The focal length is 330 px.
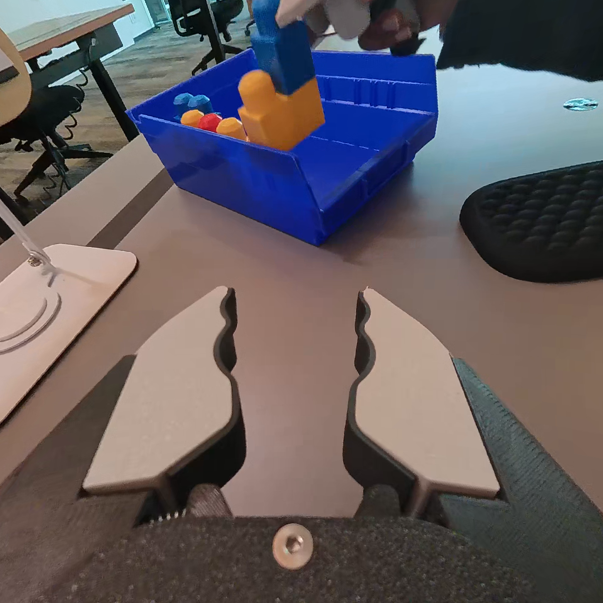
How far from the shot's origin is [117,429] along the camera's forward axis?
0.224 ft

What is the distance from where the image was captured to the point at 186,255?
1.226 ft

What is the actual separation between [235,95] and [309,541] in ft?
1.862

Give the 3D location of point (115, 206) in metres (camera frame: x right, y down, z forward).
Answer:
(-0.263, -0.132, 0.476)

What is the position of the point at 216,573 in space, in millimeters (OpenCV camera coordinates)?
(-12, 37, 44)

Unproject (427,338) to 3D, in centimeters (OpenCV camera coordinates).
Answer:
(3.7, 1.1, 9.9)

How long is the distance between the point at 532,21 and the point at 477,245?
0.180 m

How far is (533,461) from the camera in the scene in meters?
0.065

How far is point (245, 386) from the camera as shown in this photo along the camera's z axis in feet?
0.827

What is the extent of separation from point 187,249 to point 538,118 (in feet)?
1.512

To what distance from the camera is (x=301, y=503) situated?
194 millimetres

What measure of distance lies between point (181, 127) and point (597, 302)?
1.287 feet

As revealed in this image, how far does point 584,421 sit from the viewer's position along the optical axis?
197mm

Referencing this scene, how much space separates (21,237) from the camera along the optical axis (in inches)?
14.24

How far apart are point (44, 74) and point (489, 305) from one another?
2.051 m

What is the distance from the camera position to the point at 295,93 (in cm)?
27.3

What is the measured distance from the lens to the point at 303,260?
1.096 feet

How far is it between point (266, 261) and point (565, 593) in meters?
0.317
